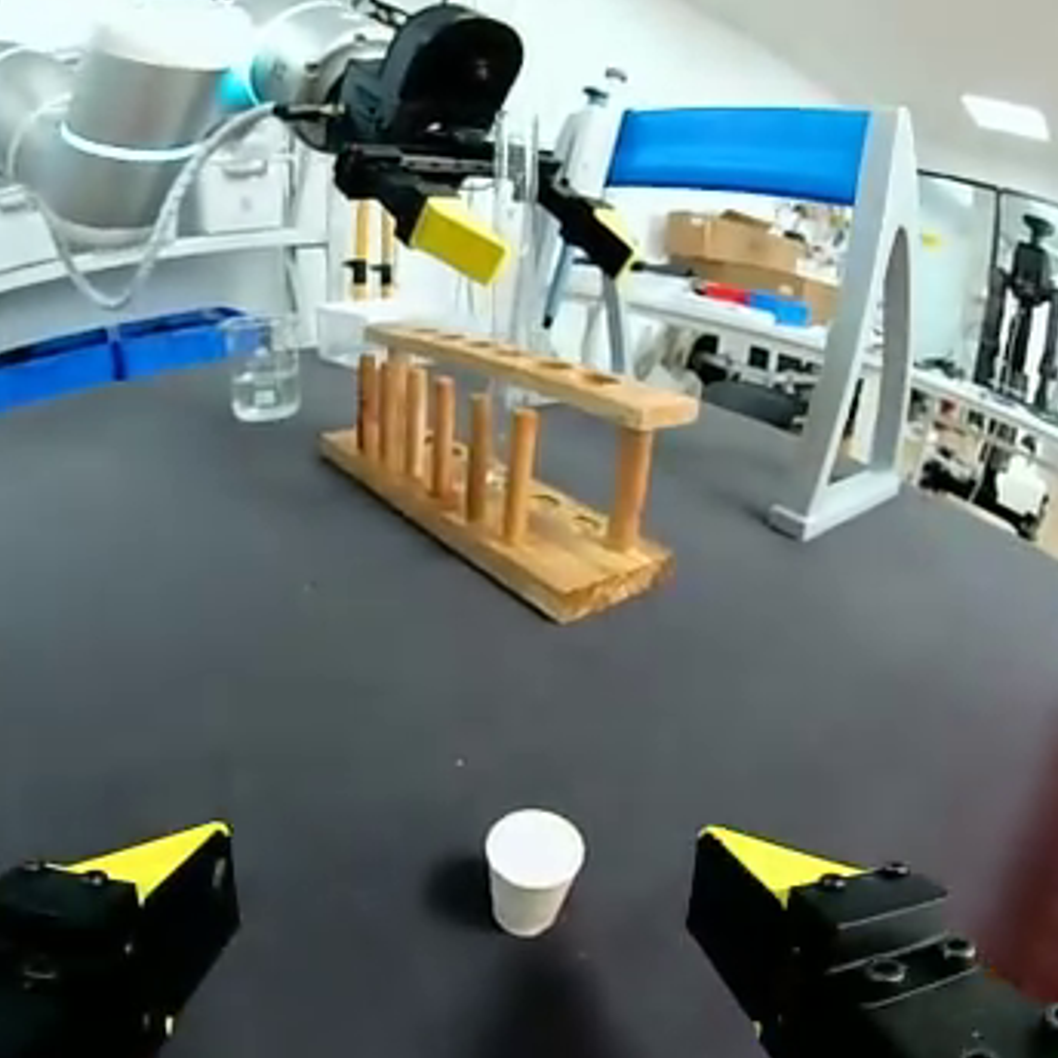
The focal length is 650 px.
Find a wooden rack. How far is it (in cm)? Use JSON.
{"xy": [573, 558], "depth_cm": 27.4}
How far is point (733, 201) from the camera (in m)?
3.169
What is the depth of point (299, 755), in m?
0.189
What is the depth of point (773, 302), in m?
1.881
